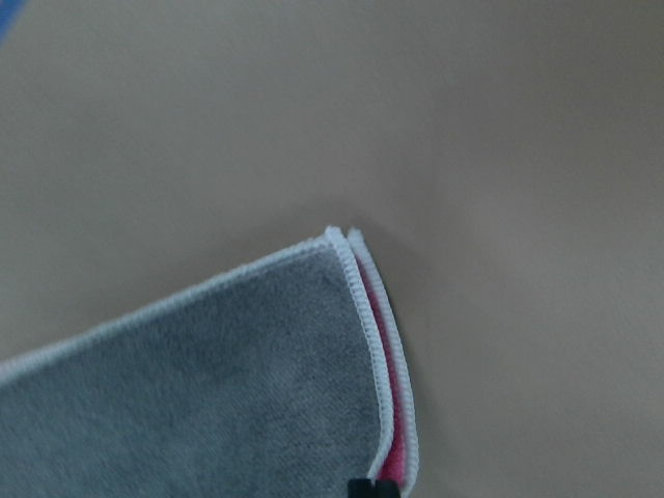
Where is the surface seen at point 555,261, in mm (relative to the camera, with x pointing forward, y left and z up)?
(196, -91, -6)

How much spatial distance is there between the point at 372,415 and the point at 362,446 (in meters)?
0.012

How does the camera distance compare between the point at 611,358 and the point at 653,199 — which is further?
the point at 611,358

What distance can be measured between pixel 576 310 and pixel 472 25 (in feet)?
0.402

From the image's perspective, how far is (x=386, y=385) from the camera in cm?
19.1

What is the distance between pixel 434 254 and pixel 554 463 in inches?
4.71

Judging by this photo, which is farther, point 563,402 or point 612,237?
point 563,402

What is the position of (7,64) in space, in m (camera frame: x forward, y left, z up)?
(0.183, 0.125, 0.070)

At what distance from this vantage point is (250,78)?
180 millimetres

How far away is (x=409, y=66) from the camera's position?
17.7 centimetres

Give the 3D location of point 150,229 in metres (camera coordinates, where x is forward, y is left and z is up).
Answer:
(0.200, 0.076, 0.007)

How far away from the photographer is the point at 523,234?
0.193 meters

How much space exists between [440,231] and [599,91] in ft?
0.252

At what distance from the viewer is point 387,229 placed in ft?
0.639

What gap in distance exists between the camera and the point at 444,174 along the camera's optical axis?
187 mm

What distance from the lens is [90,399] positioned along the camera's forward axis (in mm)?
198

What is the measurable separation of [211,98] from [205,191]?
0.120 ft

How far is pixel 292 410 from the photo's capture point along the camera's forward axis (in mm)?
193

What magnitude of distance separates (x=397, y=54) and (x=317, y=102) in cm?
3.4

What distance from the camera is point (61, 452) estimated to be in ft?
0.645

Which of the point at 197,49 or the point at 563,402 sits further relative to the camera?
the point at 563,402
